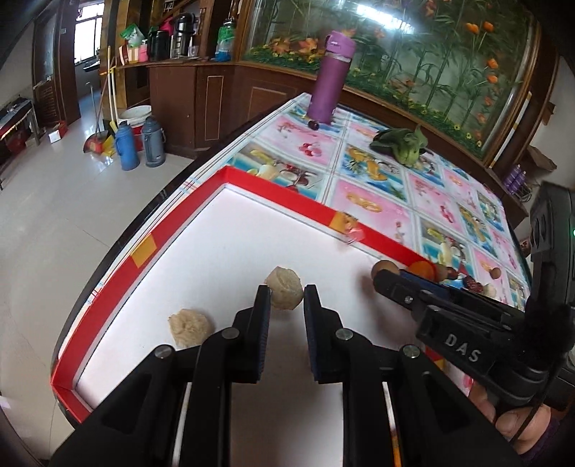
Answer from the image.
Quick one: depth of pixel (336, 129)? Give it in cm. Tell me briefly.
The range from the camera to pixel (336, 129) is 44.8 cm.
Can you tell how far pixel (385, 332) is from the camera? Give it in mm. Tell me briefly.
Measured from the camera, pixel (385, 332) is 173 mm away.
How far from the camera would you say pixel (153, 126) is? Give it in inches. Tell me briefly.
In camera coordinates, pixel (153, 126) has a depth of 45.0 in.
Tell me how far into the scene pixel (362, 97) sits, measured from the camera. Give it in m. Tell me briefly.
The distance between the lens and pixel (362, 97) is 1.006 m.
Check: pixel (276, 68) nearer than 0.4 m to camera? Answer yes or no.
No.
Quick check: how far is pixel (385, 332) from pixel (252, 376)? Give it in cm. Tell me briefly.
A straight line from pixel (385, 332) to pixel (252, 376) would be 15.5 cm long.
